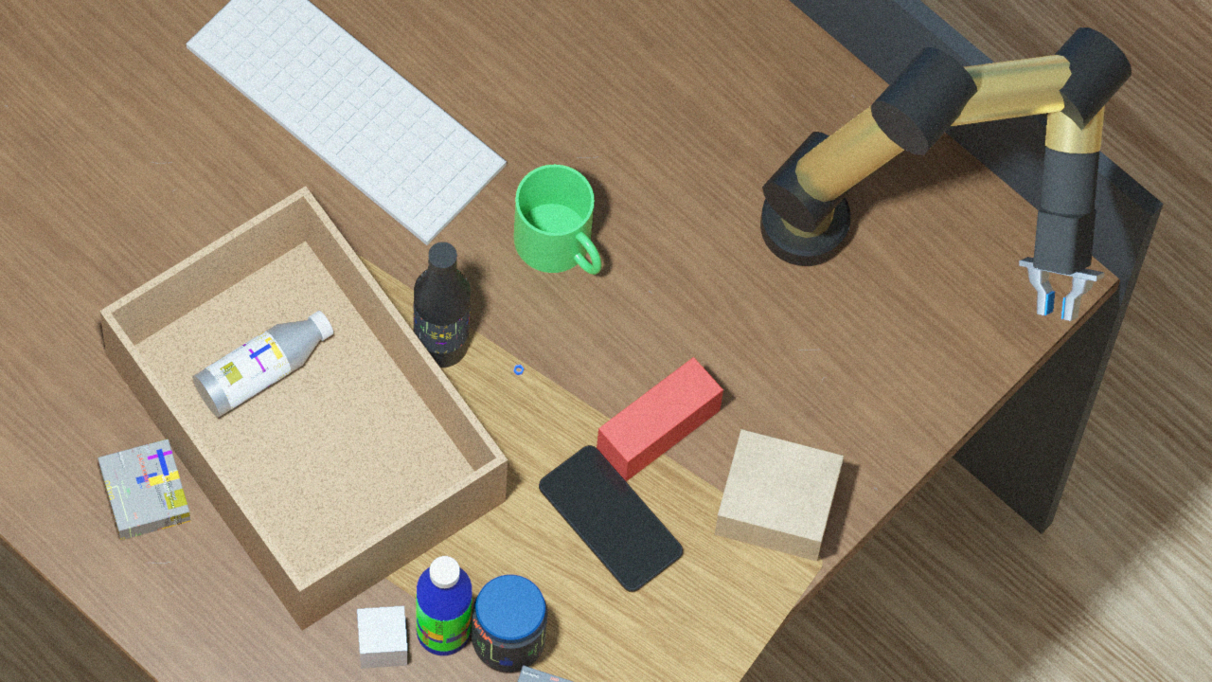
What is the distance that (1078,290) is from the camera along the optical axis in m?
4.894

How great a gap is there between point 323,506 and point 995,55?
147.1cm

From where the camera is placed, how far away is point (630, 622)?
16.472 feet

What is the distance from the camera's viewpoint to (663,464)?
5093mm

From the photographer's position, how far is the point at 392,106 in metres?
5.230

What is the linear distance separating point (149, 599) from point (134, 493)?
11.3 cm

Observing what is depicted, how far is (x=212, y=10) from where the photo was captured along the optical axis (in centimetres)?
528.6

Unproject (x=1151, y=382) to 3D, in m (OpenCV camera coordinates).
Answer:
(0.688, 0.052, 5.986)

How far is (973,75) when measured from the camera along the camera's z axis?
4.766 m

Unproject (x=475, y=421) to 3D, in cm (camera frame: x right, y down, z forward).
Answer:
(-13.6, 8.5, 497.4)

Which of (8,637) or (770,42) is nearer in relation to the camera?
(770,42)

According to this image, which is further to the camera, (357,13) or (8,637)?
(8,637)

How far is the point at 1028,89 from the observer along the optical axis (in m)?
4.790

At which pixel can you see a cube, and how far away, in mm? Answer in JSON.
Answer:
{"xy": [382, 637], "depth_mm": 4953}

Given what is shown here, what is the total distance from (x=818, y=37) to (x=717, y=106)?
144 millimetres

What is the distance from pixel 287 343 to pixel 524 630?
0.425 m

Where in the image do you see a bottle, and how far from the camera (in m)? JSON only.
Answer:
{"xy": [259, 363], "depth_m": 5.063}

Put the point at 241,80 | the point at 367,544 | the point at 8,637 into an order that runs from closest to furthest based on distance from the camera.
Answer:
the point at 367,544 → the point at 241,80 → the point at 8,637

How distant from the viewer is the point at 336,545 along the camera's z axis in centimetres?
503.9
